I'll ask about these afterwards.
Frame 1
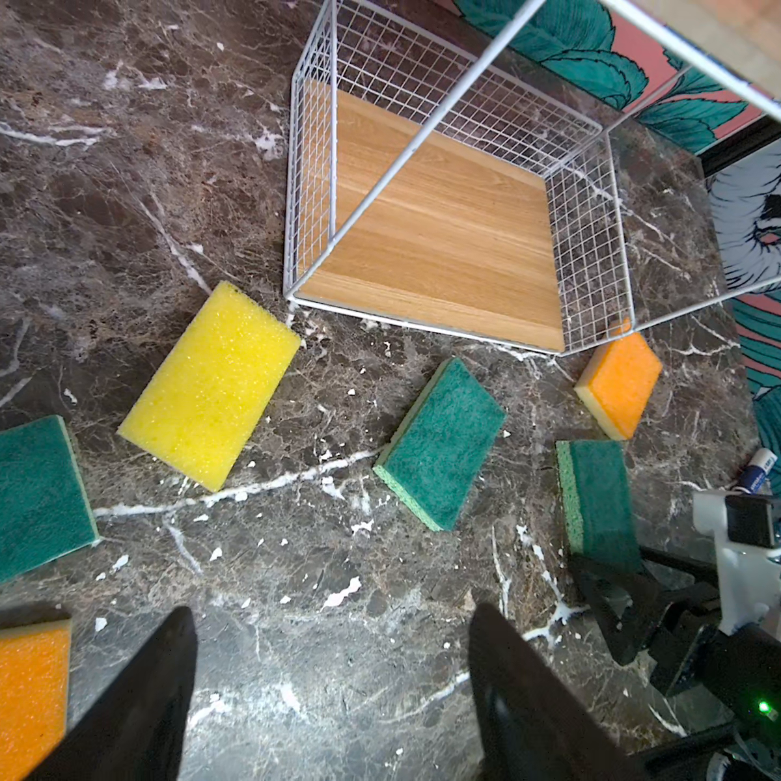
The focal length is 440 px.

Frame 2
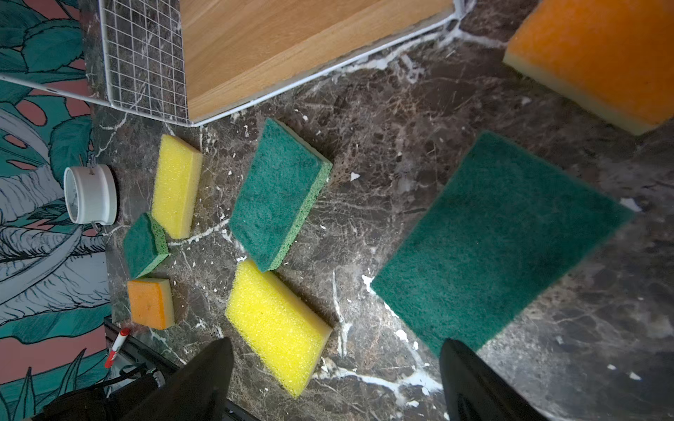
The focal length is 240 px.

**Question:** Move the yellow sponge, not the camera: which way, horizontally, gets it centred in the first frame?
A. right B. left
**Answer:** A

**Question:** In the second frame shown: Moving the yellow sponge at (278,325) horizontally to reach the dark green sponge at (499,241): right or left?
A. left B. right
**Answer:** B

